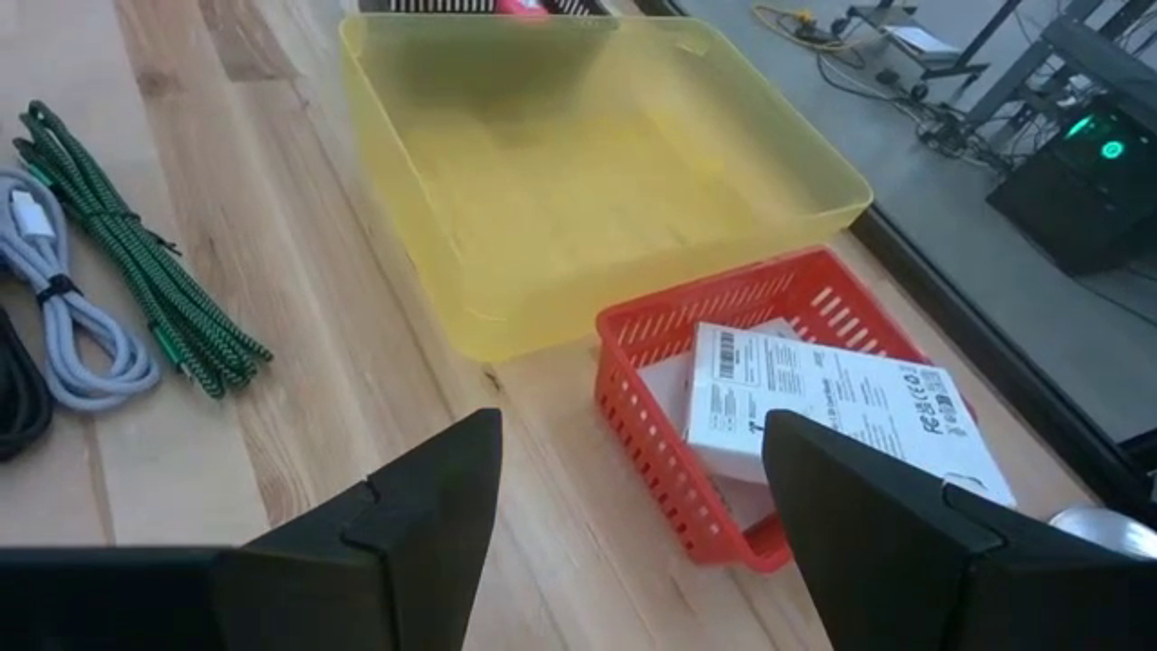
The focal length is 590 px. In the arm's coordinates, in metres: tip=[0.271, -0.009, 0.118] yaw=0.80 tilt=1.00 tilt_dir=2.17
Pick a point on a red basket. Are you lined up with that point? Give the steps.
Red basket: pixel (687, 460)
Where the gripper would land, going straight down: (497, 587)
Gap right in the image ≈ 0.057 m
Gap up in the image ≈ 0.036 m
Image right, in the arm's axes = (cos(yaw), sin(yaw)) = (cos(0.80), sin(0.80)) = (0.697, 0.717)
Image up, in the arm's axes = (-sin(yaw), cos(yaw)) = (-0.717, 0.697)
Move = gap right × image right + gap up × image up = 0.057 × (0.697, 0.717) + 0.036 × (-0.717, 0.697) = (0.014, 0.066) m
Goal = tip + move = (0.271, -0.009) + (0.014, 0.066) = (0.285, 0.057) m
Length of the move = √(0.014² + 0.066²) = 0.067 m
Lined up (within 0.02 m)? 0.067 ≥ 0.02, so no
